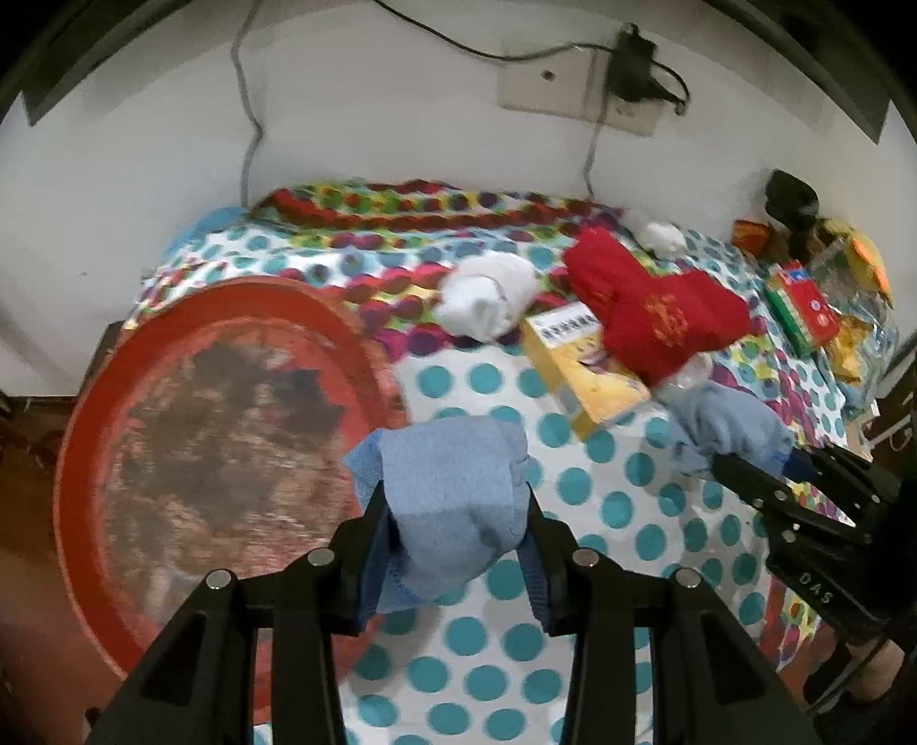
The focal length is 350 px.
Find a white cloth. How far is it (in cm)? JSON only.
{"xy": [485, 295], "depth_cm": 22.3}
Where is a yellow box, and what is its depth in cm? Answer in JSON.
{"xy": [596, 391], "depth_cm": 20.7}
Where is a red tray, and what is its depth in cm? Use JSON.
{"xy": [202, 451], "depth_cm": 21.1}
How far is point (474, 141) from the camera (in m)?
0.298
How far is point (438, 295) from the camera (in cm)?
28.2
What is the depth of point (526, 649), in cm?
16.0
